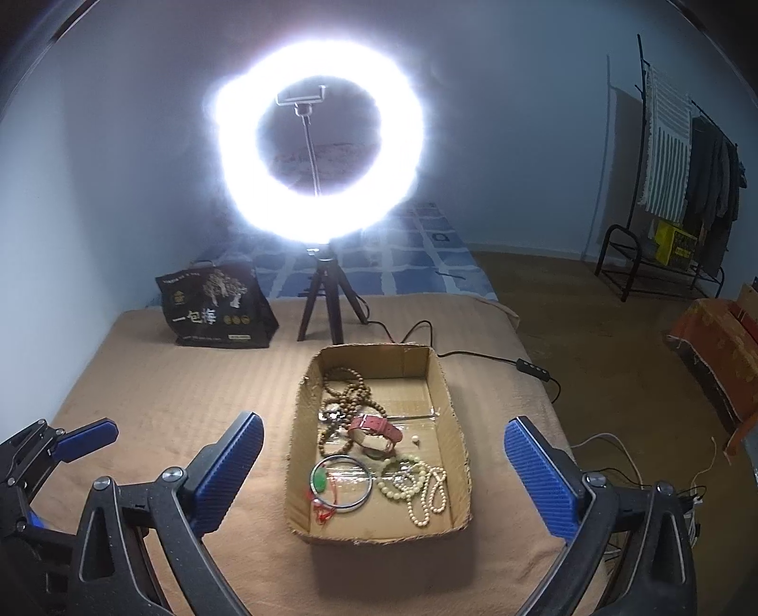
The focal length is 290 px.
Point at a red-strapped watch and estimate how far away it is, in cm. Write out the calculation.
Location: (367, 429)
Edges: (351, 422), (397, 442)
Size in pixels = sqrt((397 - 351)**2 + (442 - 422)**2) = 50 px
Real size ~ 5.7 cm
Distance = focal length * real size / size in pixels = 290 * 5.7 / 50 = 33.1 cm
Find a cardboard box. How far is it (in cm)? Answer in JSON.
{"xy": [403, 377], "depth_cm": 43.9}
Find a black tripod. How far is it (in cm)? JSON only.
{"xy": [330, 276], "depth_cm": 42.8}
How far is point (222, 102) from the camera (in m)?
0.249
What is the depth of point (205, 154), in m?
0.885
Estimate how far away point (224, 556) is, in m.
0.217
